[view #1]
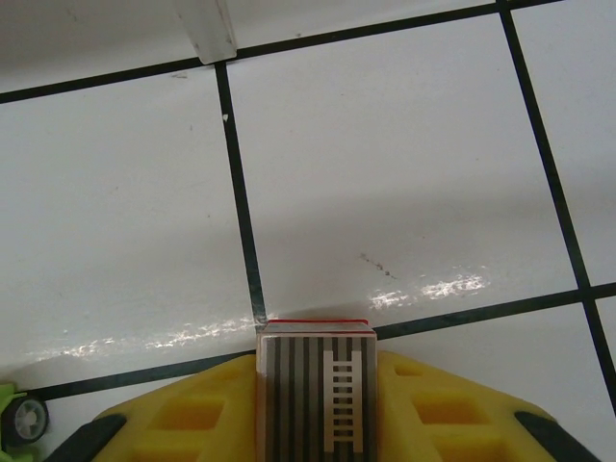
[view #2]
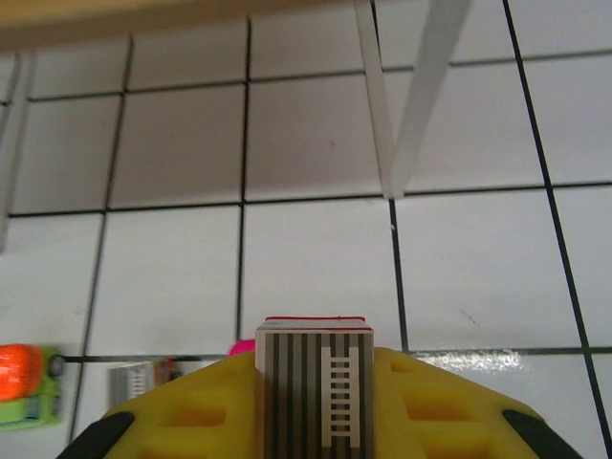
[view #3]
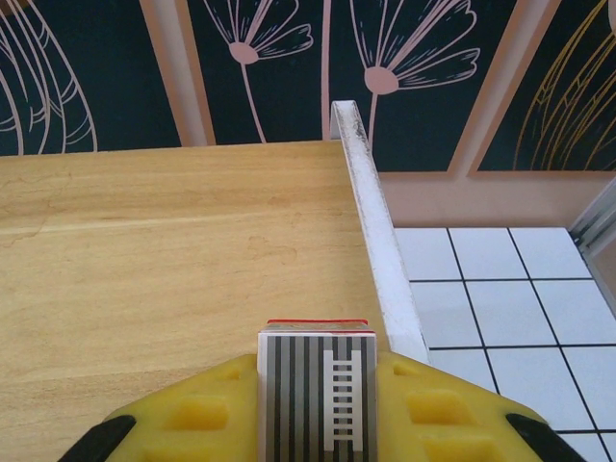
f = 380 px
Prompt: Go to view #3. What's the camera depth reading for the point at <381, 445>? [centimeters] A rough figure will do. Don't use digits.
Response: seven centimetres

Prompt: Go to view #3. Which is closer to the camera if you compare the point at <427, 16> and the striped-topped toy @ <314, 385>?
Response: the striped-topped toy @ <314, 385>

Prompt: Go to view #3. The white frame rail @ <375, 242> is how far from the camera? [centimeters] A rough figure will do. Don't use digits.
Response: fourteen centimetres

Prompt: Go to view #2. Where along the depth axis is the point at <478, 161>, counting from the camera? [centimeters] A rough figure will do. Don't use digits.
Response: twenty-five centimetres

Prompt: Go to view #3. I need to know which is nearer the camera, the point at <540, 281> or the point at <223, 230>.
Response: the point at <223, 230>

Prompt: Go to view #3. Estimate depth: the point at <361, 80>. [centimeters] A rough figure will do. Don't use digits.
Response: forty-one centimetres

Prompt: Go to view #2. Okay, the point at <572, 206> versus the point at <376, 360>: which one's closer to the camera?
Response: the point at <376, 360>

